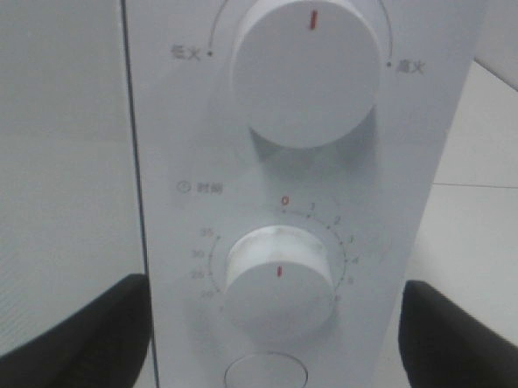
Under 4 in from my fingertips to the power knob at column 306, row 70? Yes
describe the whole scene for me A pale appliance control panel fills most of the view, with two round white knobs one above the other and Chinese labels around them. Part of a circular outline shows below the lower knob. Dark gripper fingers are at the bottom left and right.
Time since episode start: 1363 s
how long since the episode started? 1363 s
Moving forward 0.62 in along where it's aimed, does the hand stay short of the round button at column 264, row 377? Yes
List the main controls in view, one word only Knobs
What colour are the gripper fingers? Black
